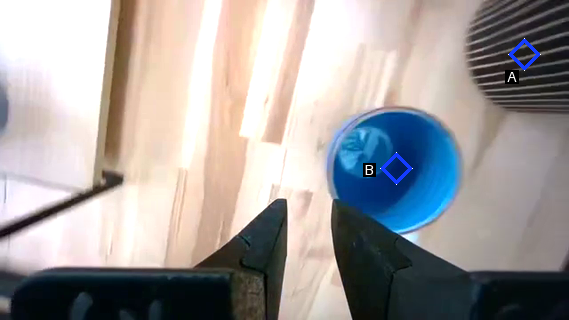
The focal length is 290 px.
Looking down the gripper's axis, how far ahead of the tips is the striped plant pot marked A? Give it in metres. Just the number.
0.120
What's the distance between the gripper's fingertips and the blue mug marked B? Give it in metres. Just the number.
0.194
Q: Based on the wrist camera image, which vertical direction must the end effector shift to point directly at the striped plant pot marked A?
up
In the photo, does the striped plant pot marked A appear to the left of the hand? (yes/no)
no
